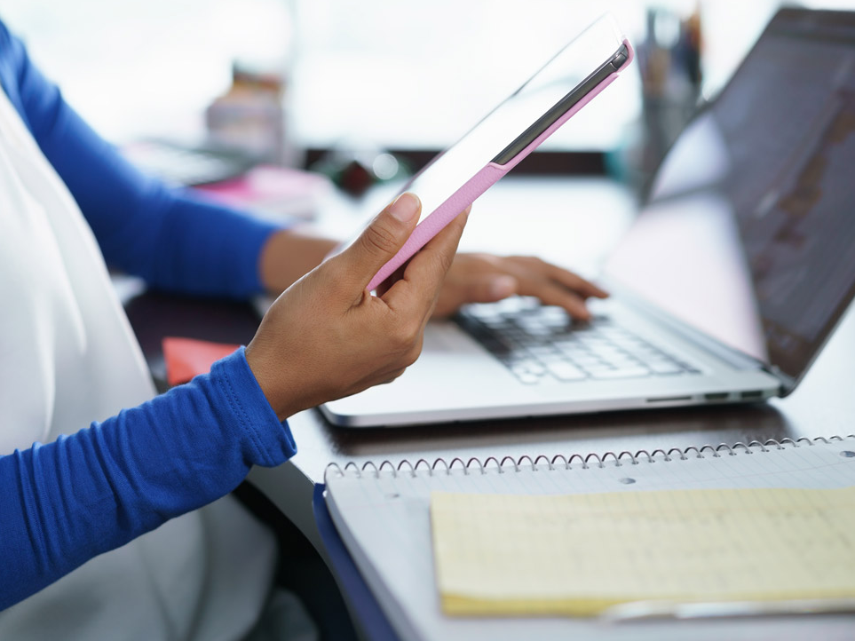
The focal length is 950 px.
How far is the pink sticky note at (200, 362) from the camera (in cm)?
74.8
